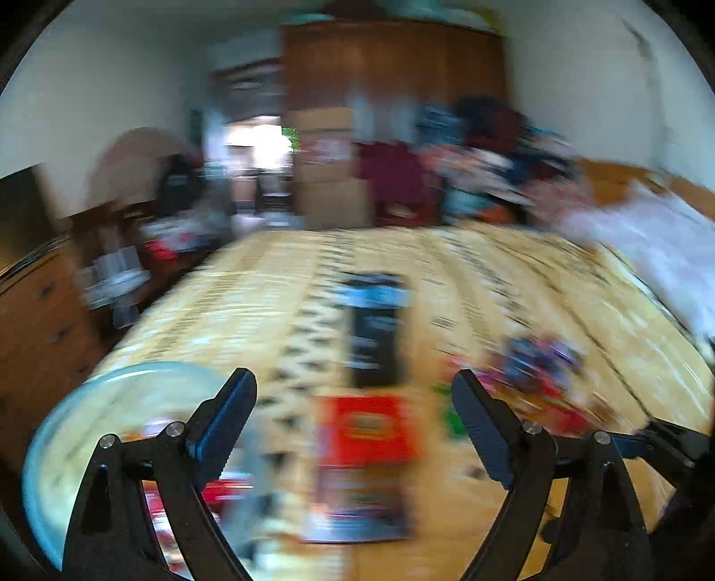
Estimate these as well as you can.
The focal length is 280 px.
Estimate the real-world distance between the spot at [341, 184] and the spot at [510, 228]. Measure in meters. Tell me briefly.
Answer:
The 3D distance between the spot at [341, 184] and the spot at [510, 228] comes to 1.025 m.
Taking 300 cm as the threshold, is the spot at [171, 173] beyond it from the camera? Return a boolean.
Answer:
False
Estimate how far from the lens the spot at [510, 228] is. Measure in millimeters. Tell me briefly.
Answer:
Measured from the camera, the spot at [510, 228] is 1158 mm away.
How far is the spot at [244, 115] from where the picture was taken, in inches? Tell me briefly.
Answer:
The spot at [244, 115] sits 122.3 in from the camera.
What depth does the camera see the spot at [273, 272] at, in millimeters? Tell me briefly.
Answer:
The z-distance from the camera to the spot at [273, 272] is 891 mm.
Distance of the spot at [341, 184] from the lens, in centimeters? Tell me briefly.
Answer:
Along the camera's viewing axis, the spot at [341, 184] is 161.2 cm out.
